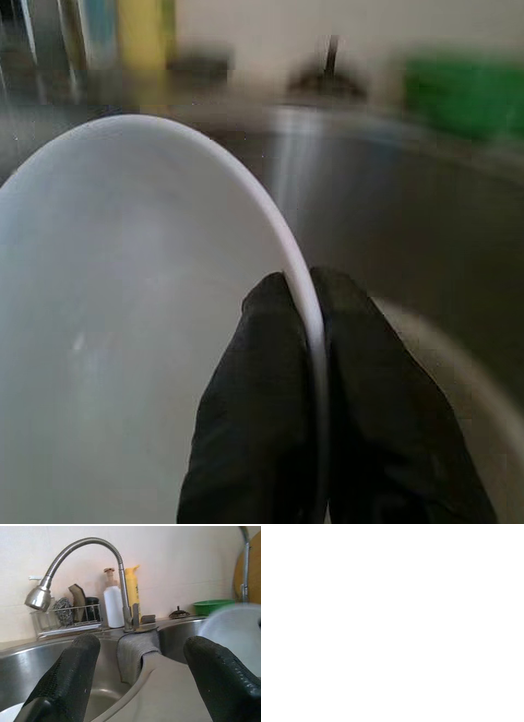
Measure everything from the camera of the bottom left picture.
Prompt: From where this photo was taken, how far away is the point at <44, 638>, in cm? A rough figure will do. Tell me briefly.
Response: The point at <44, 638> sits 50 cm from the camera.

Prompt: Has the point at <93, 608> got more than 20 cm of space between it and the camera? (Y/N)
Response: Y

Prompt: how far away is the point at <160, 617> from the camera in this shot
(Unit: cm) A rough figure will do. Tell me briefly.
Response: Seen from the camera, the point at <160, 617> lies at a depth of 64 cm.

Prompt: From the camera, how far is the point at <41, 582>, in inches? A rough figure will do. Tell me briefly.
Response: The camera sees the point at <41, 582> at a depth of 13 in.

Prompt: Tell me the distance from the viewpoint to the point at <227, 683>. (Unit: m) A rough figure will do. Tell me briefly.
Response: In camera coordinates, the point at <227, 683> has a depth of 0.06 m.

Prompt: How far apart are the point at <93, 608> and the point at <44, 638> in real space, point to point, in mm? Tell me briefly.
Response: From the point at <93, 608> to the point at <44, 638> it is 172 mm.

